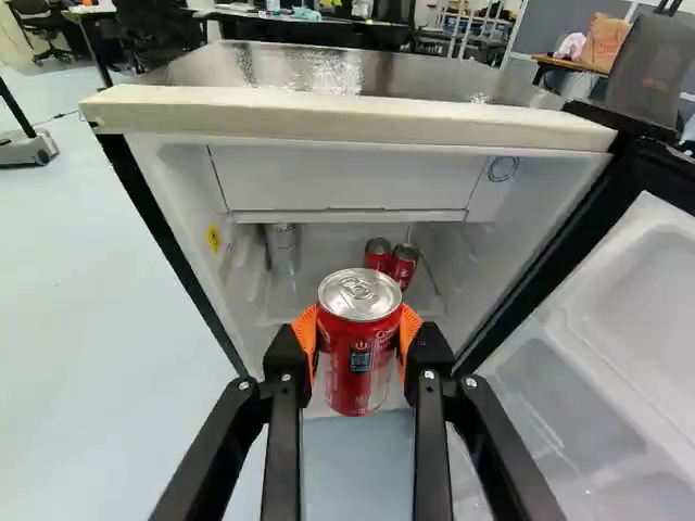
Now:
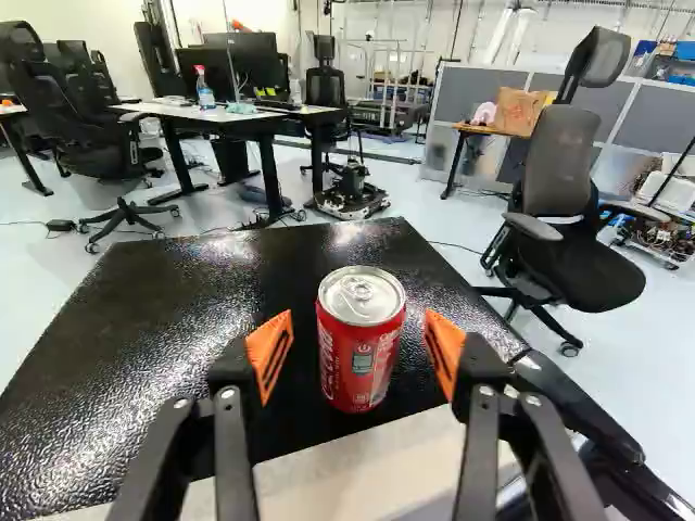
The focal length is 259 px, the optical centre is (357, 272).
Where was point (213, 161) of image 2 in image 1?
hidden
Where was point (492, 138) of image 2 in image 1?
[576, 76]
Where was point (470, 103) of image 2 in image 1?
[556, 35]
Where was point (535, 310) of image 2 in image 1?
hidden
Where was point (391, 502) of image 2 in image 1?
[463, 117]
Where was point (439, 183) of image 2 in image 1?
hidden
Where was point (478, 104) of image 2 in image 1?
[565, 35]
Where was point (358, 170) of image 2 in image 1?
hidden
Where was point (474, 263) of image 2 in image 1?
hidden
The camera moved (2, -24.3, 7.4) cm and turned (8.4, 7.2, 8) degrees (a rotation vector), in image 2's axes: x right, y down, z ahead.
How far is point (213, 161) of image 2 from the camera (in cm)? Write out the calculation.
Match in image 1: hidden, so can't triangulate
Depth ≈ 347.4 cm
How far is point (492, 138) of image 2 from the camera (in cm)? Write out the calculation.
Match in image 1: (576, 76)
Lens distortion: too large to triangulate
Depth ≈ 279.0 cm
